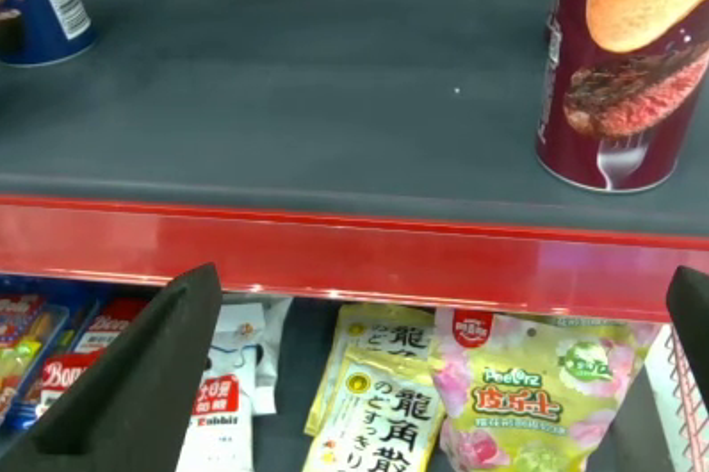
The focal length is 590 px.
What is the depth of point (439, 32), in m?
0.393
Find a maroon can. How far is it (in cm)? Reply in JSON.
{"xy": [631, 73], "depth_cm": 22.6}
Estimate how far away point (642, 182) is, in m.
0.259
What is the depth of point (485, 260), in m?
0.265
